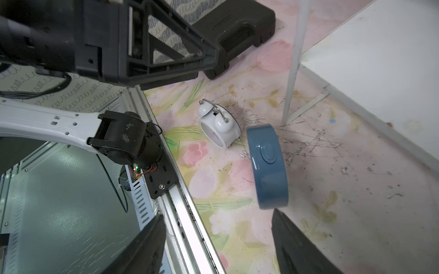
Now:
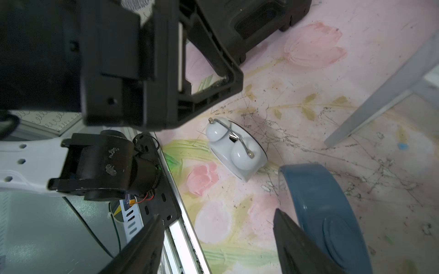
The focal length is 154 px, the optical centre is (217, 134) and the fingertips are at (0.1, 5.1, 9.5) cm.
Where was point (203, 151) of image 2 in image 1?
[196, 134]
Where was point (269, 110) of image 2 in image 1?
[246, 102]
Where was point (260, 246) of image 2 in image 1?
[237, 195]
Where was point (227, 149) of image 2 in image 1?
[211, 121]
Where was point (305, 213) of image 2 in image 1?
[254, 150]
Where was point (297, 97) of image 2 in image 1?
[265, 92]
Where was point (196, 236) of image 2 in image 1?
[190, 194]
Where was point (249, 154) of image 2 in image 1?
[225, 119]
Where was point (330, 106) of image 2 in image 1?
[287, 97]
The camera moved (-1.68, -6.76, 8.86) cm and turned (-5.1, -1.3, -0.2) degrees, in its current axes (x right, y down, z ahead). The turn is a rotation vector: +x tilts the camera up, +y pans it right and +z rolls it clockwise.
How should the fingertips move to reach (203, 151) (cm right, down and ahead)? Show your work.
Match in image 1: (196, 134)
Lens distortion: small
Without the rotation = (196, 134) rotated by (5.1, 1.3, 0.2) degrees = (199, 120)
Shift in y = 120 − 151 = -31 px
Pixels from centre = 120 − 134 = -14 px
Depth = (focal length × move down − pixels from centre × move ahead) ÷ shift = (154 × (-6.76) − (-14) × 8.86) ÷ (-31) = (-1041.04 − (-124.04)) ÷ (-31) = -917 ÷ (-31) = 29.6 cm
Right of the camera = (x − centre x) × depth ÷ focal length = (203 − 217) × 29.6 ÷ 154 = -2.7 cm
Down from the camera = (y − centre y) × depth ÷ focal length = (151 − 134) × 29.6 ÷ 154 = 3.3 cm
Offset = (right, down, depth) − fingertips = (-2.7, 3.3, 29.6) − (0.1, 5.1, 9.5) = (-2.8, -1.8, 20.1) cm
Would the fingertips close on that exact spot? no
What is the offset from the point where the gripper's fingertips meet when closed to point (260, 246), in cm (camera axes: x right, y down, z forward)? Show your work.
Match in image 1: (237, 195)
Lens distortion: small
Without the rotation = (237, 195) rotated by (5.1, 1.3, 0.2) degrees = (240, 180)
Shift in y = 180 − 246 = -66 px
Pixels from centre = 180 − 134 = 46 px
Depth = (focal length × move down − pixels from centre × move ahead) ÷ shift = (154 × (-6.76) − 46 × 8.86) ÷ (-66) = (-1041.04 − 407.56) ÷ (-66) = -1448.6 ÷ (-66) = 21.9 cm
Right of the camera ≈ 6.2 cm
Down from the camera ≈ 15.0 cm
Offset = (right, down, depth) − fingertips = (6.2, 15.0, 21.9) − (0.1, 5.1, 9.5) = (6.1, 9.9, 12.4) cm
Would the fingertips close on that exact spot? no
